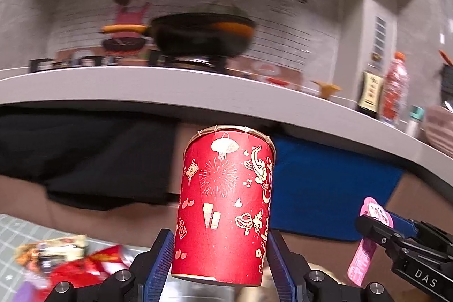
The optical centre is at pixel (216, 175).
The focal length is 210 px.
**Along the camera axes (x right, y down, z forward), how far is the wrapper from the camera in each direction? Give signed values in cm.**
[13.7, 7.5, 16.0]

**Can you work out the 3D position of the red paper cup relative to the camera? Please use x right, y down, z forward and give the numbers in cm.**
[0.3, 1.4, 10.1]

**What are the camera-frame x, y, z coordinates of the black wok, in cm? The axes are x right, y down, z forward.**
[-4.3, -34.2, 43.2]

